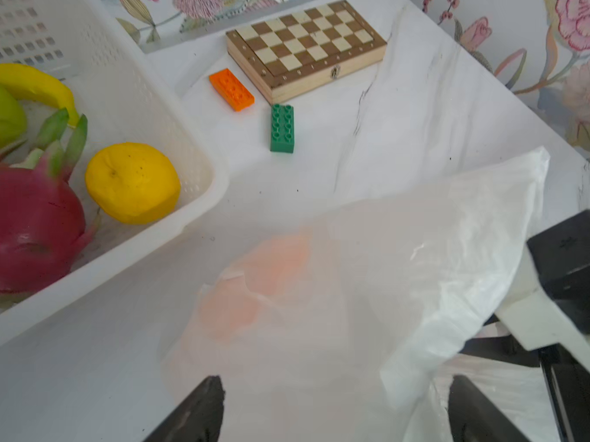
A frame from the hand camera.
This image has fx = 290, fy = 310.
Operator: Suppose a hand passes sideways just in front of the lens, blocking the dragon fruit at (15, 233) earlier than the yellow fruit at (132, 183). From which side, right or left, did it enter?
[a] left
[b] right
Robot: a
Operator: From the viewpoint of someone standing in front of the camera but facing toward the lens, on which side, left or right, does the yellow fruit at (132, 183) sit relative to the dragon fruit at (15, 233)?
[a] right
[b] left
Robot: b
